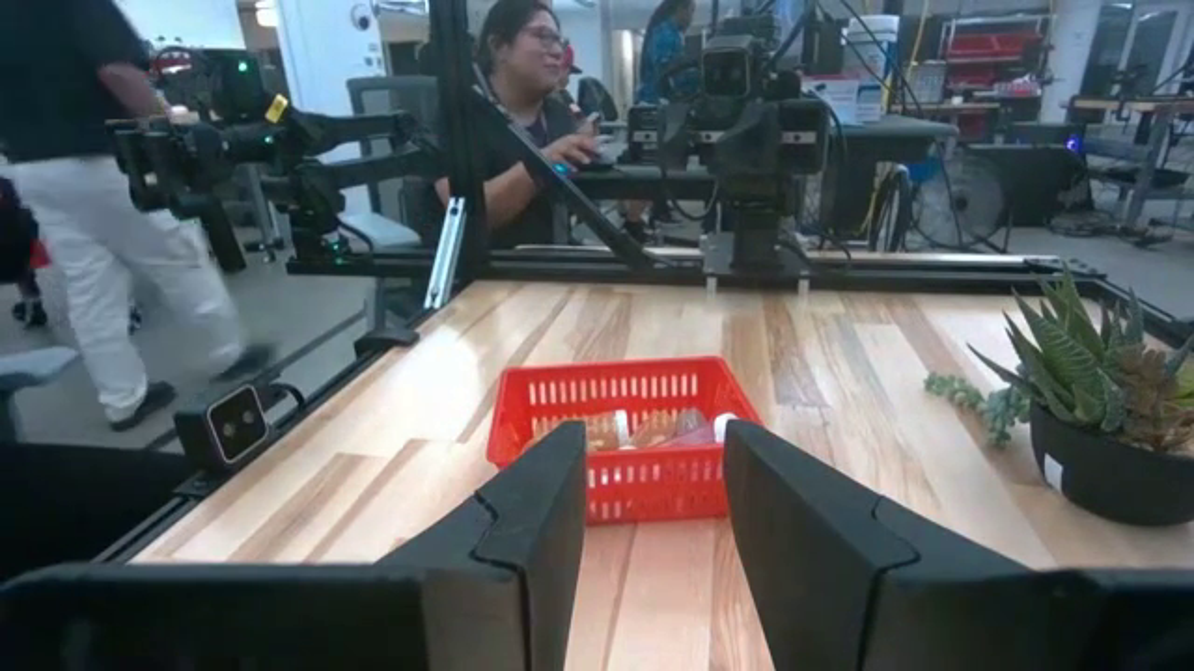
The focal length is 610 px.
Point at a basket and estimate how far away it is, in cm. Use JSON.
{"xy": [653, 483], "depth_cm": 34.0}
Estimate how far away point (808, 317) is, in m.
0.653
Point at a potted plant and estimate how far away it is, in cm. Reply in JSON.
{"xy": [1101, 390], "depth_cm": 31.6}
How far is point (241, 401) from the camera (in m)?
0.417
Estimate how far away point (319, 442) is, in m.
0.451
